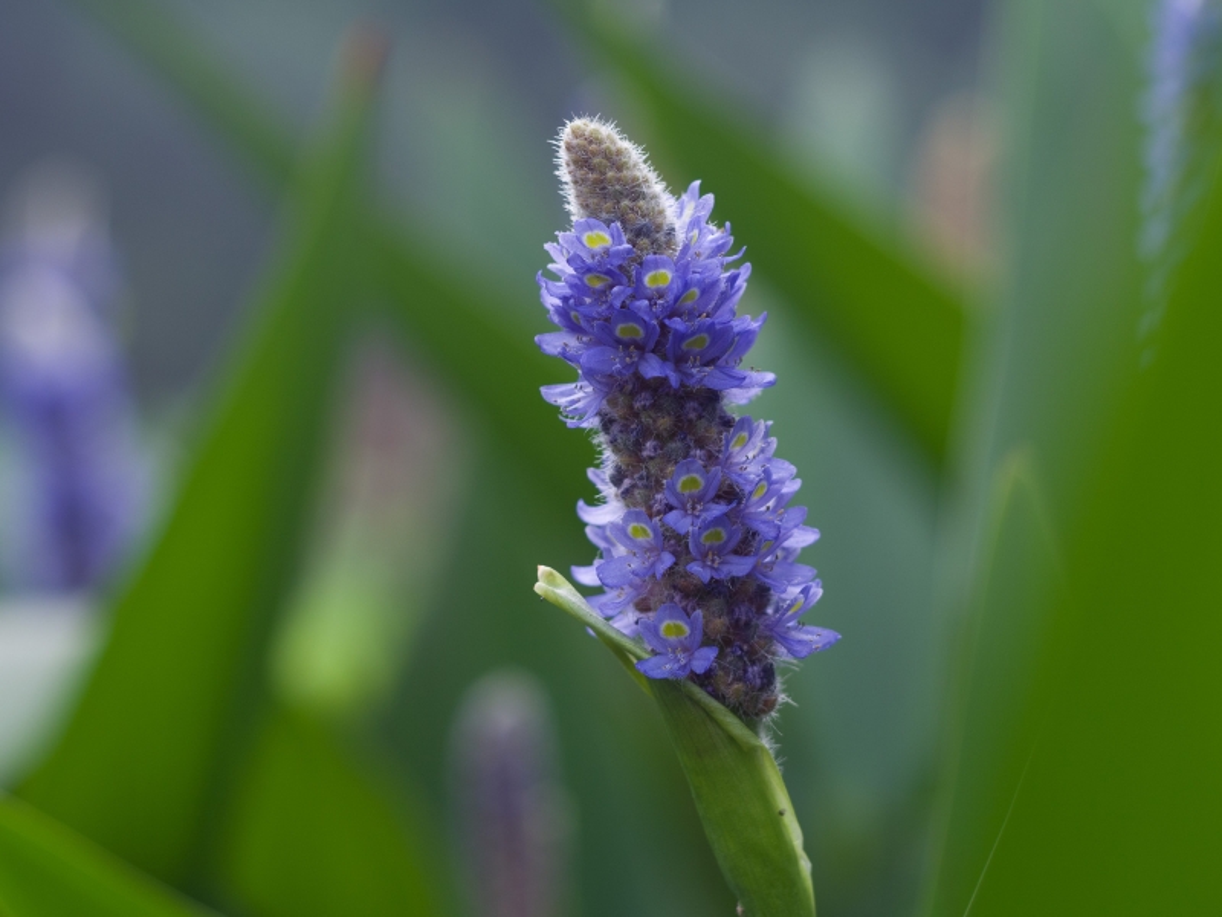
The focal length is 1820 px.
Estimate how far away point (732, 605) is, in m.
0.19
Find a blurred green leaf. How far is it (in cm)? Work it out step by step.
Pixel: (219, 550)
Endpoints: (121, 850), (371, 55)
Size in pixels = sqrt((371 - 121)^2 + (850 - 55)^2) = 833 px
True size: about 14.0 cm
Depth = focal length * true size / size in pixels = 1820 * 14.0 / 833 = 30.6 cm
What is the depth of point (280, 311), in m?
0.29
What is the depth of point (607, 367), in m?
0.19
